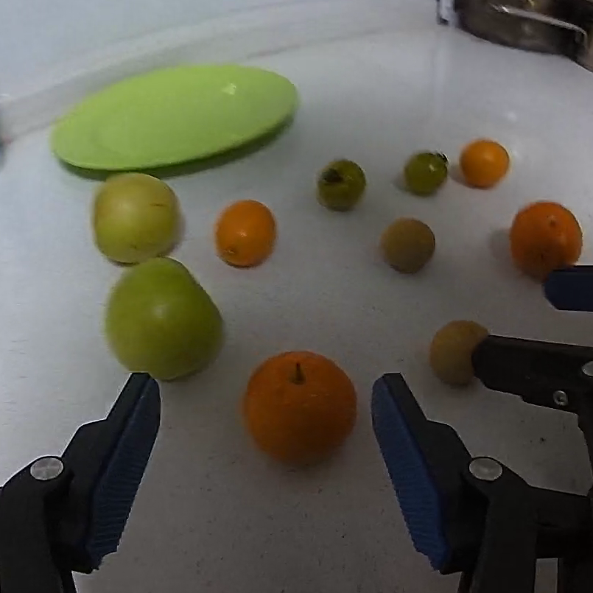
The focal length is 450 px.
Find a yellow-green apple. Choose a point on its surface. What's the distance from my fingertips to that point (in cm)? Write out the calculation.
Where the fingertips would meet: at (264, 384), depth ≈ 13.1 cm
Yellow-green apple: at (135, 216), depth ≈ 22.3 cm
Ahead = object depth - fingertip depth = 22.3 - 13.1 = 9.2 cm
Right of the fingertips ≈ -6.6 cm
Down from the fingertips ≈ -6.0 cm
Straight-line distance = sqrt(ahead^2 + right^2 + down^2) = sqrt(9.2^2 + (-6.6)^2 + (-6.0)^2) = 12.8 cm
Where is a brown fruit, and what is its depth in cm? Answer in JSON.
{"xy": [457, 350], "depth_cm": 16.6}
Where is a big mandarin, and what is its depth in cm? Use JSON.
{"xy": [545, 238], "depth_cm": 19.9}
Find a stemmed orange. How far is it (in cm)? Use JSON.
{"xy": [300, 405], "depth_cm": 14.1}
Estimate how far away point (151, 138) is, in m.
0.363
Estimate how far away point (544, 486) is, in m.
0.135
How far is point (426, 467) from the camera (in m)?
0.076
